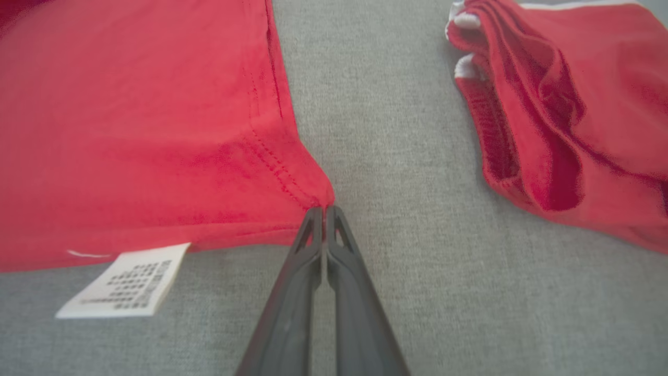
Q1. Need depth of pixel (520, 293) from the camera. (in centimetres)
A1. 11.9

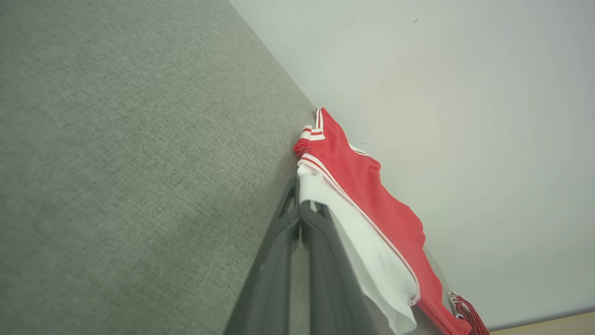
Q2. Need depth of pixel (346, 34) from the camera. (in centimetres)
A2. 50.6

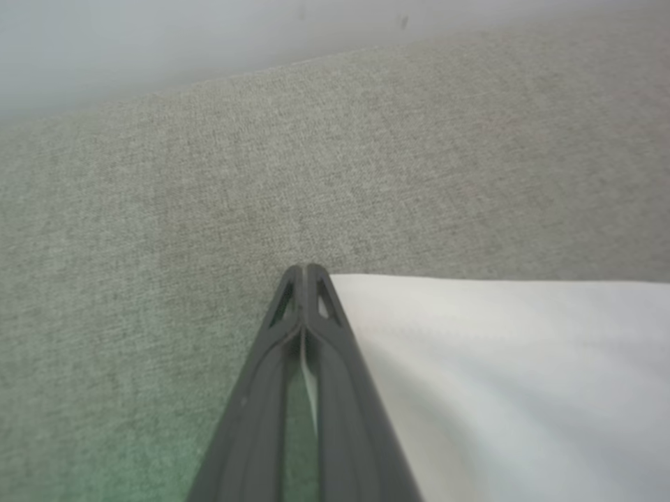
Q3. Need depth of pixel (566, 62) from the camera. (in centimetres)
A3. 15.4

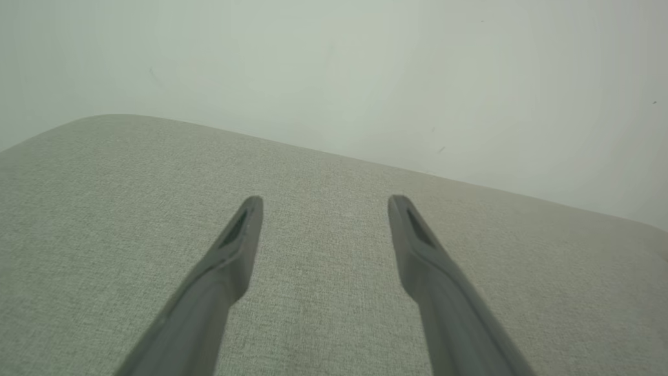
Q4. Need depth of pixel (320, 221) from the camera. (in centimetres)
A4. 30.3

